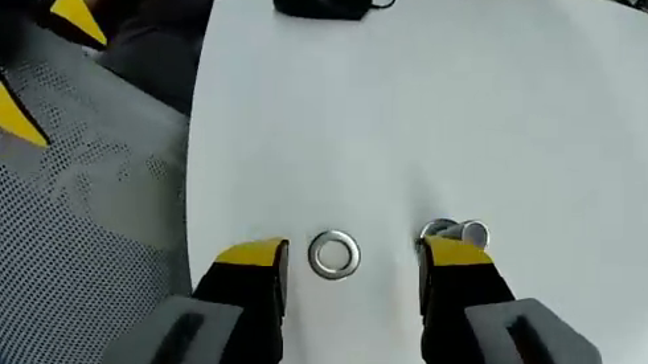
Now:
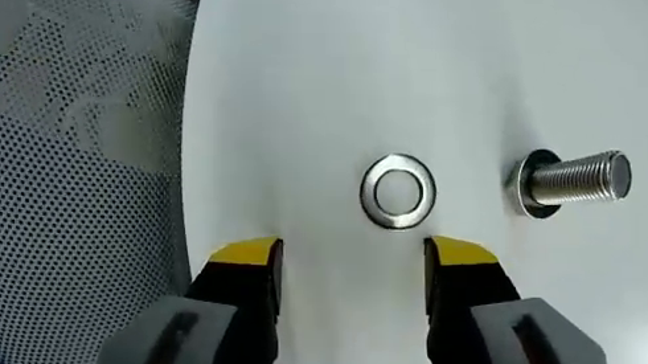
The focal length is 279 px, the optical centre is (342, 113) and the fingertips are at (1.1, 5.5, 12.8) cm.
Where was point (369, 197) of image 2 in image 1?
[314, 258]
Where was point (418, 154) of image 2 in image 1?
[347, 229]
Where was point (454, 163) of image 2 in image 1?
[373, 232]
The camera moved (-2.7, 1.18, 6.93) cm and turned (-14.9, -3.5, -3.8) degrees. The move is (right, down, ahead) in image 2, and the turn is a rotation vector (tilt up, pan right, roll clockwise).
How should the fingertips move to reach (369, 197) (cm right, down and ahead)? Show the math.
In image 1: (314, 258)
Lens distortion: too large to triangulate
Estimated depth ≈ 13.2 cm
Right of the camera = (x - centre x) × depth / focal length = (369 - 342) × 13.2 / 279 = 1.3 cm
Down from the camera = (y - centre y) × depth / focal length = (197 - 113) × 13.2 / 279 = 4.0 cm
Offset = (right, down, depth) - fingertips = (1.3, 4.0, 13.2) - (1.1, 5.5, 12.8) = (0.2, -1.5, 0.4) cm
Would the fingertips close on that exact spot? maybe
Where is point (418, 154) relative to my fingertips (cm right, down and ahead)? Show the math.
In image 1: (347, 229)
Lens distortion: small
Without the rotation = (347, 229) rotated by (14.9, 3.5, 3.8) degrees = (358, 151)
Disparity in x = 358 - 418 = -60 px
Pixels from centre = 358 - 342 = 16 px
Depth = (focal length × move right - pixels from centre × move ahead) / disparity = (279 × (-2.7) - 16 × 6.93) / (-60) = (-753.3 - 110.88) / (-60) = -864.18 / (-60) = 14.4 cm
Right of the camera = (x - centre x) × depth / focal length = (418 - 342) × 14.4 / 279 = 3.9 cm
Down from the camera = (y - centre y) × depth / focal length = (154 - 113) × 14.4 / 279 = 2.1 cm
Offset = (right, down, depth) - fingertips = (3.9, 2.1, 14.4) - (1.1, 5.5, 12.8) = (2.8, -3.4, 1.6) cm
Would the fingertips close on that exact spot? no
